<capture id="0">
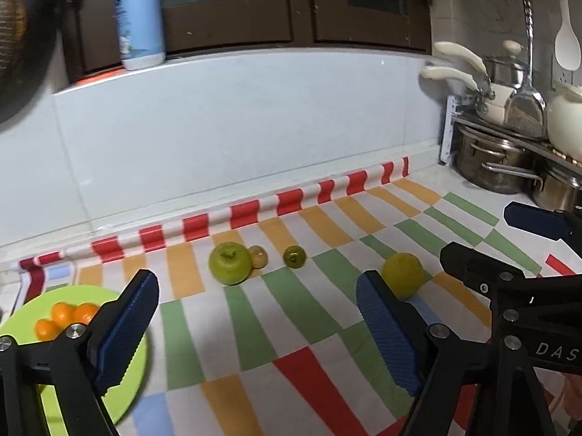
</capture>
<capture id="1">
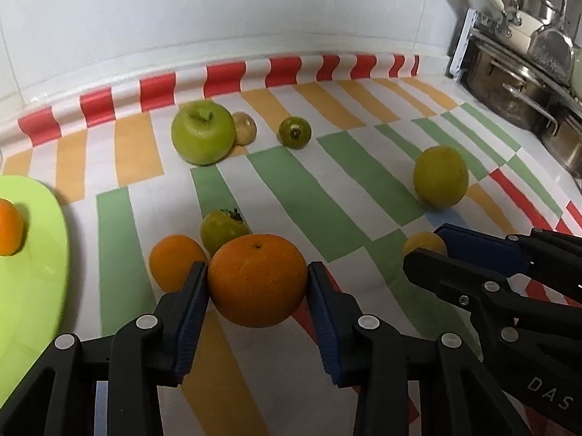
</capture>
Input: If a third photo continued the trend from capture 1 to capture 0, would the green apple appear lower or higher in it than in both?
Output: lower
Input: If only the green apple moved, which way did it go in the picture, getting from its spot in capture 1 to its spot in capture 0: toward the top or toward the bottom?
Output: toward the bottom
